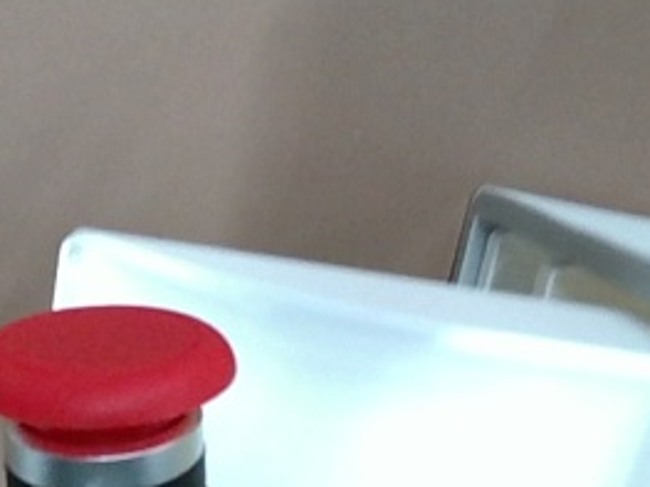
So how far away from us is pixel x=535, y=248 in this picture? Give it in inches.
14.0

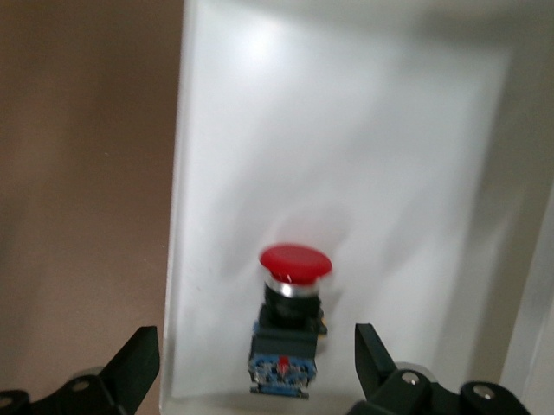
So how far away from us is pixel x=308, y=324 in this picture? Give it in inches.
10.8

